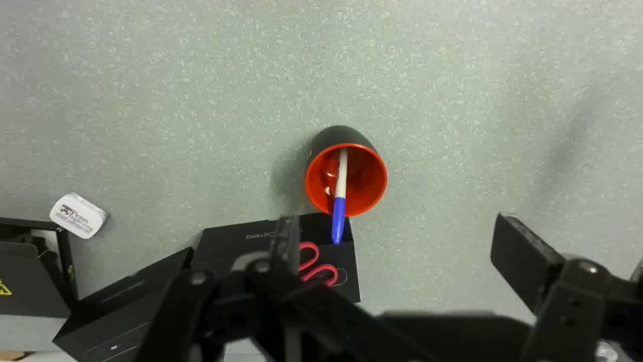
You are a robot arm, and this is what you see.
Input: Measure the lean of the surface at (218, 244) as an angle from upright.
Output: Roughly 2°
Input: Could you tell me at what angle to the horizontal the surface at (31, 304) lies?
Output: Roughly 14°
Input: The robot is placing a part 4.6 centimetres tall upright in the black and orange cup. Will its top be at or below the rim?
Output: Yes
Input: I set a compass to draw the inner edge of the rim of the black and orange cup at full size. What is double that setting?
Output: Roughly 8.5 centimetres
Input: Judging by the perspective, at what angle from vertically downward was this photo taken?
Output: Roughly 28°
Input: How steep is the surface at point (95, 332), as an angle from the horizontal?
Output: Roughly 5°
